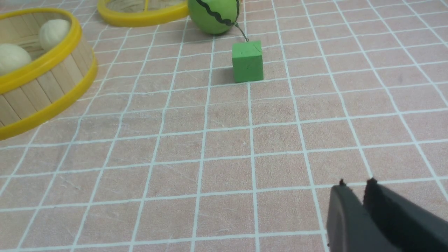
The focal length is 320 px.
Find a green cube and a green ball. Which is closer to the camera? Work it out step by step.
Green cube: at (247, 61), depth ≈ 37.9 cm
Green ball: at (214, 15), depth ≈ 45.1 cm
Depths: 37.9 < 45.1
Answer: green cube
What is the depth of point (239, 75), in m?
0.39
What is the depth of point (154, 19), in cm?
55.2
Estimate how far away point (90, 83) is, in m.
0.44
